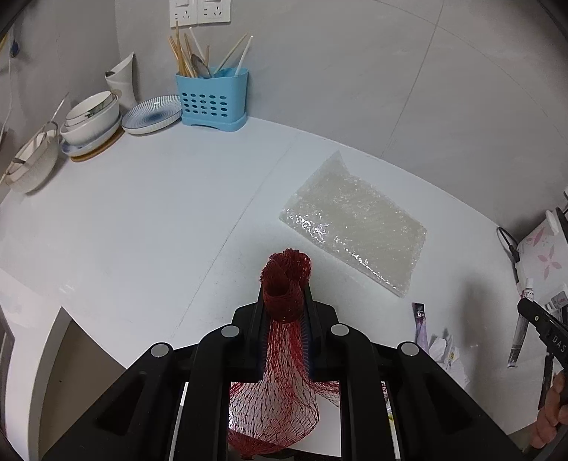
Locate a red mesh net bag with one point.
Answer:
[285,284]

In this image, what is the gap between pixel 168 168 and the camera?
39.1cm

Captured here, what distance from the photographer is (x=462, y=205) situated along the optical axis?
1.458 feet

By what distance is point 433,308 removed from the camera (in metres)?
0.294

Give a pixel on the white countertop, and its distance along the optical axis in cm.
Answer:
(136, 221), 32.0 cm

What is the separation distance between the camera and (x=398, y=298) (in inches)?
11.77

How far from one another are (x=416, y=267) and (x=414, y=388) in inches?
13.37

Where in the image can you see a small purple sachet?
(421, 323)

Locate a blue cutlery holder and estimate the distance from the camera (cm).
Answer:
[212, 100], 41.5 cm

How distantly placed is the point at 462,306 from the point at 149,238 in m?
0.533

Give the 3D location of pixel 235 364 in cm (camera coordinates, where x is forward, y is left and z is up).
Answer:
(6.5, 1.6, -4.4)

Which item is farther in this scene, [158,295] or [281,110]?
[281,110]

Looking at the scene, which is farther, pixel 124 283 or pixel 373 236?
pixel 373 236

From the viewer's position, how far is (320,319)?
0.085 m

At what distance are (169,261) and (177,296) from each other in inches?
2.16

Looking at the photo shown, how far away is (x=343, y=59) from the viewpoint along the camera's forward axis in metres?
0.332

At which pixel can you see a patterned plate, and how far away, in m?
[151, 119], 0.481 m

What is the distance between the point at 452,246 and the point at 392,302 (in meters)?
0.210

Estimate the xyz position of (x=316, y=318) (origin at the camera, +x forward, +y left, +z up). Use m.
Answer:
(0.084, -0.013, -0.034)

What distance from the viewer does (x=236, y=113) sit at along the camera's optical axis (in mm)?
451

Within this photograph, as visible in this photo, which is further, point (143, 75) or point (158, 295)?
point (143, 75)

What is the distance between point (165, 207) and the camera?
34.2cm
